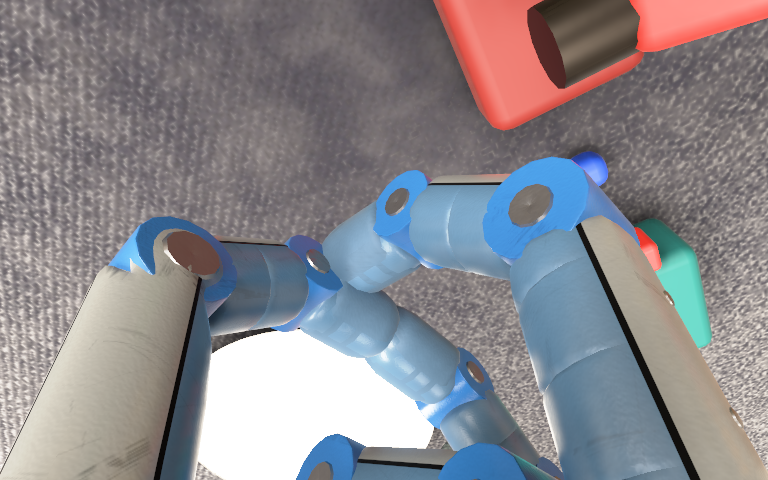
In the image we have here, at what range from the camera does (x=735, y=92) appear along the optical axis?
13.34 inches

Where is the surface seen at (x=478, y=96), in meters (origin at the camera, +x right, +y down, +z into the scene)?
(0.059, -0.089, 0.292)

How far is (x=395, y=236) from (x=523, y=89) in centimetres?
22.2

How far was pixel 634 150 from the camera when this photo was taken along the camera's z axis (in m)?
0.359

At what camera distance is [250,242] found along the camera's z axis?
0.301 ft

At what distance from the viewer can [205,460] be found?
0.501 meters

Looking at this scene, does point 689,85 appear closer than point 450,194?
No

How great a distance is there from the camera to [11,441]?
0.497 m

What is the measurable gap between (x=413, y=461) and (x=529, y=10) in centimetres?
18.3

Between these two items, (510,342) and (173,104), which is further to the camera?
(510,342)

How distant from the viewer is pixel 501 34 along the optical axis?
26.4 cm

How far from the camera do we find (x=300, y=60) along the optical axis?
1.029 ft

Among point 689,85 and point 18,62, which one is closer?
point 18,62

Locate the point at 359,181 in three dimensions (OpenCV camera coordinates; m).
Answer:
(-0.019, -0.045, 0.361)

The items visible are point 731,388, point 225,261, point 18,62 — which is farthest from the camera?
point 731,388

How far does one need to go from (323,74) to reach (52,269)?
11.02 inches

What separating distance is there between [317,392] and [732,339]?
41.9cm

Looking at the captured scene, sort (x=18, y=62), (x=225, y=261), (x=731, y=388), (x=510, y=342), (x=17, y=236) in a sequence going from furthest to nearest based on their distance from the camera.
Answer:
(x=731, y=388) → (x=510, y=342) → (x=17, y=236) → (x=18, y=62) → (x=225, y=261)

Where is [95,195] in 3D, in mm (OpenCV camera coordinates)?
(-219, -34, 357)

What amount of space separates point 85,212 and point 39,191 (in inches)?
1.32

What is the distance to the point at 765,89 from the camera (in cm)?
33.9

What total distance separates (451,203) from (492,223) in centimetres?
1.2

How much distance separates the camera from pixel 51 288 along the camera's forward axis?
0.399 meters
